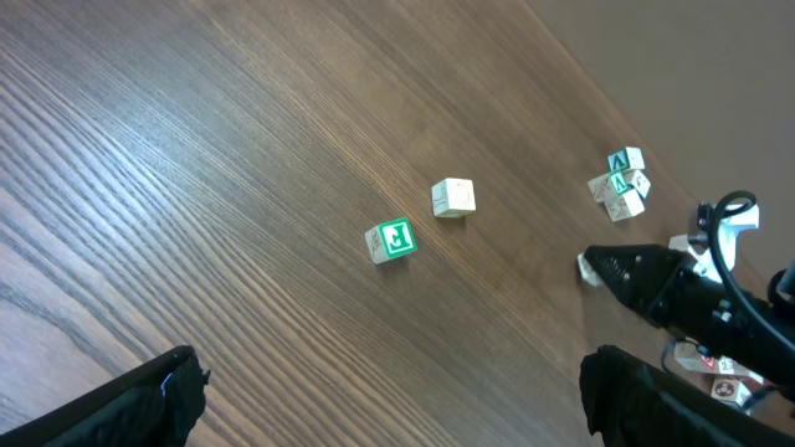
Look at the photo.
### How much approach distance remains between the fingertips and the plain pale cube?
About 27.5 centimetres.

### Am I, at my fingertips, closer than 30 centimetres to the green letter? Yes or no?
Yes.

### With respect to the gripper, is the plain pale cube located on the left or on the right?
Right.

